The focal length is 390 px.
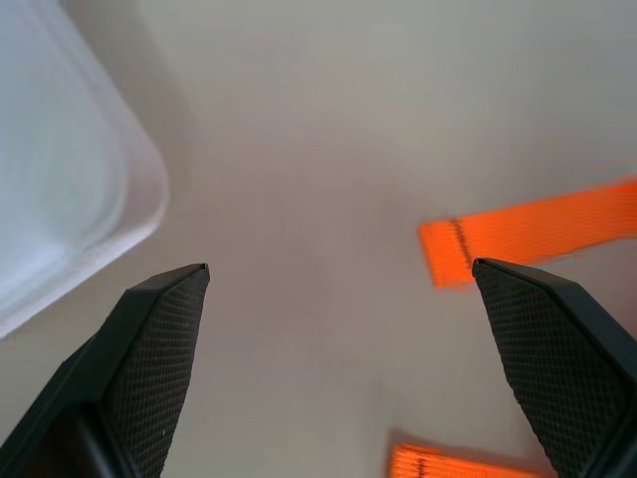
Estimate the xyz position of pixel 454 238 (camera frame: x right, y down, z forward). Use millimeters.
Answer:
(55, 0, 153)

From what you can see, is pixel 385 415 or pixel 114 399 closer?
pixel 114 399

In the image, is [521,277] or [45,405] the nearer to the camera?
[45,405]

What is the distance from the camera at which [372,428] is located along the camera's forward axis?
0.423 ft

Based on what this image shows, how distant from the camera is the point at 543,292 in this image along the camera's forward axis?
0.072 meters

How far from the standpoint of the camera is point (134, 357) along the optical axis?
0.062 m

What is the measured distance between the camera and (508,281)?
0.086 meters

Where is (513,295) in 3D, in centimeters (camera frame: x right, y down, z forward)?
(4.3, 1.2, 8.4)

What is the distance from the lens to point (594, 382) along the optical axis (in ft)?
0.198

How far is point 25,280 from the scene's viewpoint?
12.7 centimetres

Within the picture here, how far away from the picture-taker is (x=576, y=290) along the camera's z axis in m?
0.072

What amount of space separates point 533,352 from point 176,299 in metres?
0.071

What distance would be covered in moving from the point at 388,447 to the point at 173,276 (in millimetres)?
93

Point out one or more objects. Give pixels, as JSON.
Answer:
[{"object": "straps", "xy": [528, 234]}]

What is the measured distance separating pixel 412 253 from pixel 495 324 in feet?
0.188

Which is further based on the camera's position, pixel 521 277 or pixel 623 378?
pixel 521 277

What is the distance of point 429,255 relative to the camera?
0.149 meters

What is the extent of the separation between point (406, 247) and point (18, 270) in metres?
0.134
